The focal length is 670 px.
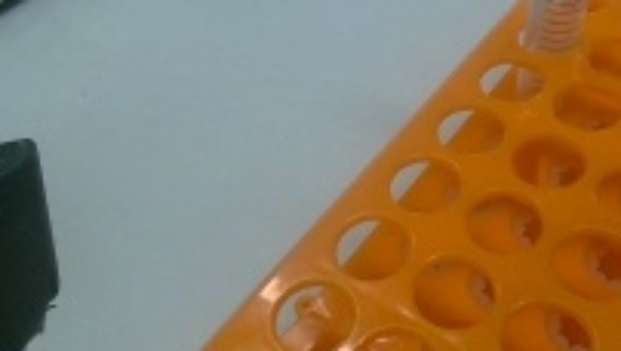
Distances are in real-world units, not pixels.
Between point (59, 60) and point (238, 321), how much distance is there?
0.710 ft

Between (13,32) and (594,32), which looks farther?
(13,32)

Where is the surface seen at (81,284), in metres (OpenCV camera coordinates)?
(-0.078, 0.037, 0.232)

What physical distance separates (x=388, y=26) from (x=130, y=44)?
0.402 ft

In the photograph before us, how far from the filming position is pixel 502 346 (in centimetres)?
13.8

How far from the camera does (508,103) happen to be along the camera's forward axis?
182 millimetres

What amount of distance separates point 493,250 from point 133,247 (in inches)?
5.24

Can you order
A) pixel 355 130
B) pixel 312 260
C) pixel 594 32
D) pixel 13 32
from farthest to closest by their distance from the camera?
pixel 13 32 → pixel 355 130 → pixel 594 32 → pixel 312 260

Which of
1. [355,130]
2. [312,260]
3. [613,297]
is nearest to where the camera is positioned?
[613,297]

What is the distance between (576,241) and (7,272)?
12.1cm

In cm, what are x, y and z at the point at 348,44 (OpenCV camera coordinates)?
(1.7, -5.7, 29.0)

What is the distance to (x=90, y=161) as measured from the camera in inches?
10.69

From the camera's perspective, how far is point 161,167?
26.2 centimetres

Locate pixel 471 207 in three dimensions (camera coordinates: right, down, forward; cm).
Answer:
(3.9, 0.8, 16.2)

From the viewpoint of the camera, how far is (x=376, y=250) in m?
0.162

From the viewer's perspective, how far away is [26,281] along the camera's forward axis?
80 mm

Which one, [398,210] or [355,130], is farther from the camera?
[355,130]

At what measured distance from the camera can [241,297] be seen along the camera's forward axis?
8.50 inches

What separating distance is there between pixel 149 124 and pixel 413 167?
0.137 metres

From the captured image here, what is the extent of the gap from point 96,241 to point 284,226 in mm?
69

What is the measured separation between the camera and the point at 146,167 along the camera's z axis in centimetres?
26.4

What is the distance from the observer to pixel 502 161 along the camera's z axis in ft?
0.552

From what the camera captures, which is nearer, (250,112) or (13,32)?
(250,112)
